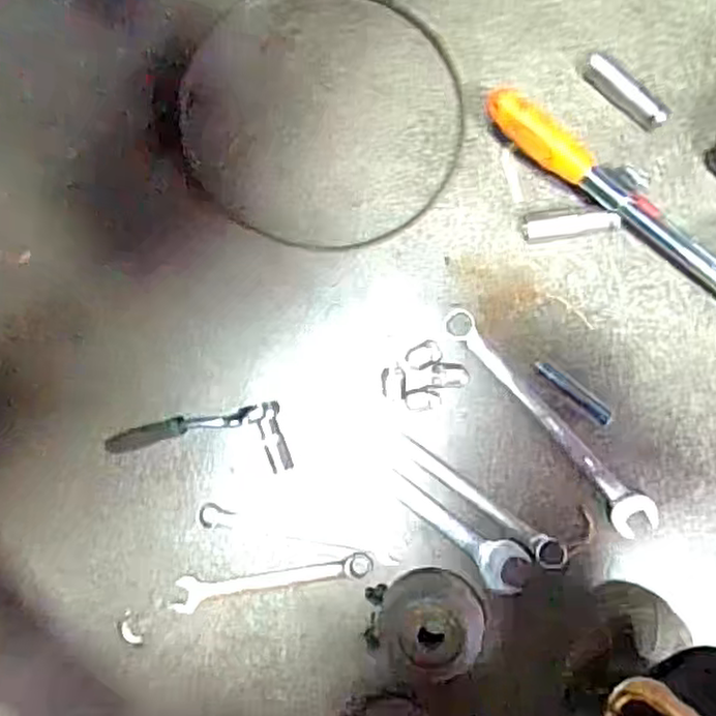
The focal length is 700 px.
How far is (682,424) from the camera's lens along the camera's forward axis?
601 mm

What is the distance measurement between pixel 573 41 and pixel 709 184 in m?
0.172

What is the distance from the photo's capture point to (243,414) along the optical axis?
616 mm

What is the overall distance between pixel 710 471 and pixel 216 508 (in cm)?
42.7

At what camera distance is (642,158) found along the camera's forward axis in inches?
24.08

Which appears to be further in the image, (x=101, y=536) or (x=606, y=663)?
(x=101, y=536)

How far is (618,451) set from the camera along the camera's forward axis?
60.3 cm

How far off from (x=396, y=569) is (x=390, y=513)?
48mm

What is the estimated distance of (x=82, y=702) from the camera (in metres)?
0.633

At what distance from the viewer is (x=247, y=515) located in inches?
24.65

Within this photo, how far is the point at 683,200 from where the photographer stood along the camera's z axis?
0.614m

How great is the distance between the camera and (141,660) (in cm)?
62.0

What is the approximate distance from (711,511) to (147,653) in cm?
50.2

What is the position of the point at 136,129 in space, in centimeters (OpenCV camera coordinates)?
(-20.2, -20.7, 64.0)

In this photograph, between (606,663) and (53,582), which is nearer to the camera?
(606,663)

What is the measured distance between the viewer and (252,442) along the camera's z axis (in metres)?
0.614

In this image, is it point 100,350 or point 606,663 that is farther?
point 100,350

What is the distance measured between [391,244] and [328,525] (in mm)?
255

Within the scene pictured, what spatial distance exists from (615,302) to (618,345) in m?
0.037

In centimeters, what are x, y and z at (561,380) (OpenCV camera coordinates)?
(17.6, 1.9, 60.9)

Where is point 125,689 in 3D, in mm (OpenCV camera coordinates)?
(-207, 295, 627)
